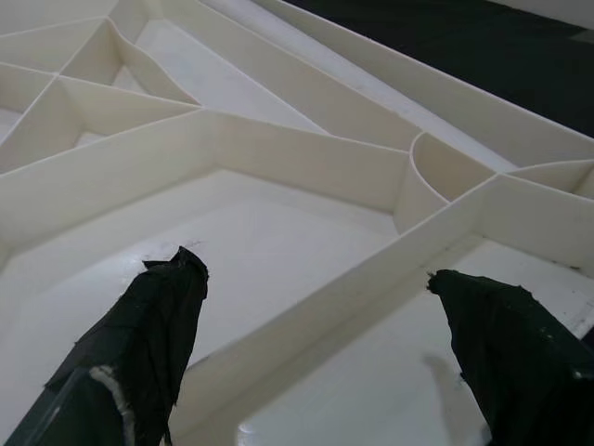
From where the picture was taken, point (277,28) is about 29 cm away.
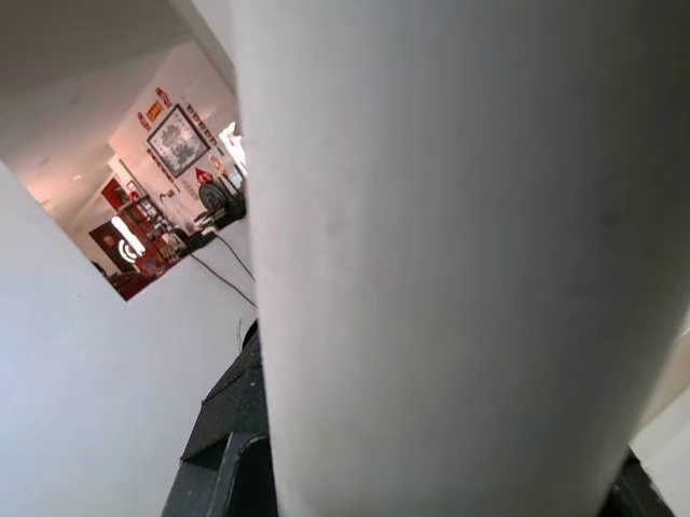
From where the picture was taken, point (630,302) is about 5 cm away.
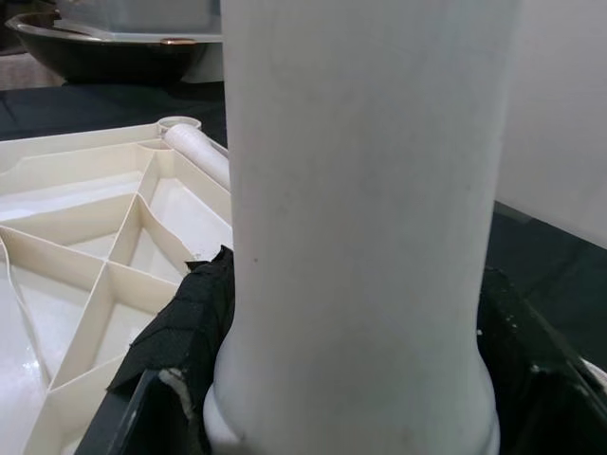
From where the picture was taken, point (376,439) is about 6 cm away.
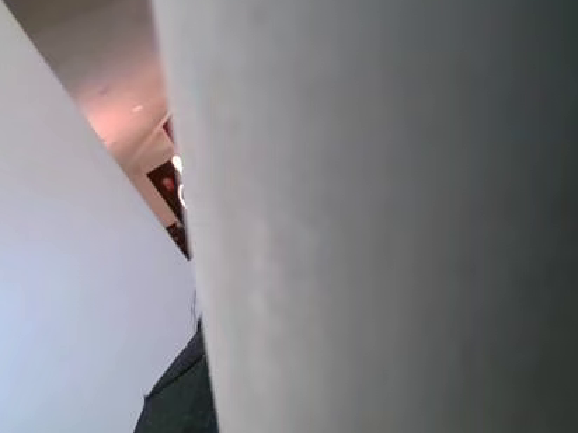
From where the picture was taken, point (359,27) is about 4 cm away.
